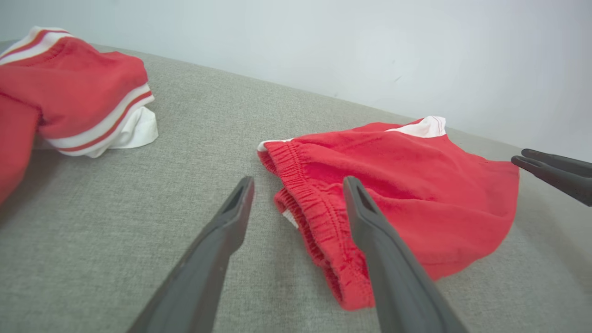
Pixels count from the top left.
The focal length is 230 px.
The distance from the camera to the spot at (127, 118) is 0.154 meters.
The distance from the camera to the spot at (73, 261) is 0.111 meters.
The distance from the camera to the spot at (107, 302) is 0.105 meters.
The distance from the camera to the spot at (513, 31) is 0.446 meters.
The distance from the camera to the spot at (178, 151) is 0.174 meters.
The distance from the camera to the spot at (353, 54) is 0.456 meters.
The z-distance from the camera to the spot at (64, 95) is 0.120 meters.
